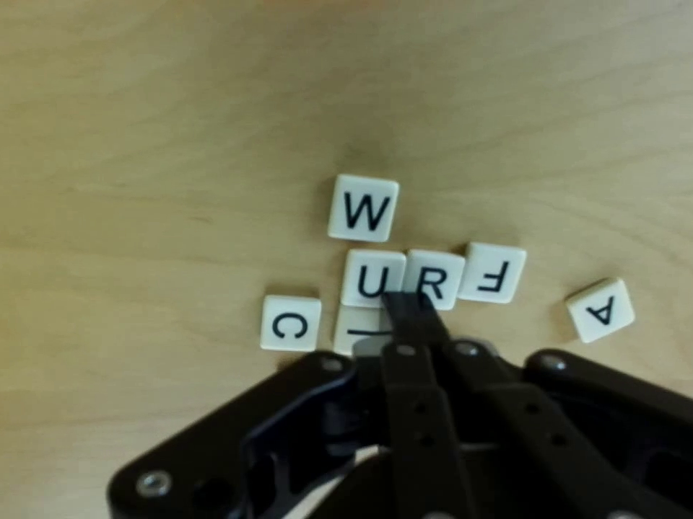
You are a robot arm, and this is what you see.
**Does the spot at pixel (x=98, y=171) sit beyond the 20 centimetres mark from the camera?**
No.

